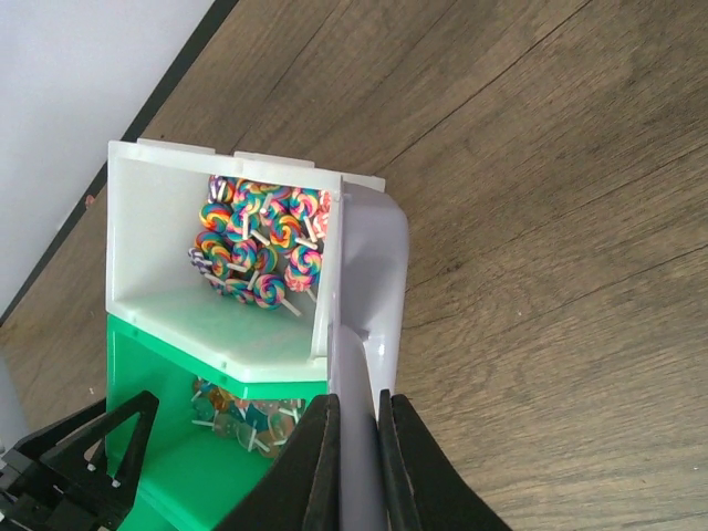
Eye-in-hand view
Can you tell how far pixel (59, 367) is from the camera? -> 54 cm
For this image, determine the depth of pixel (326, 118). -> 28 cm
Less than 10 cm from the camera: is that where pixel (563, 188) is? -> No
Hey, which is nearer the camera, pixel (94, 138) or pixel (543, 276)? -> Pixel (543, 276)
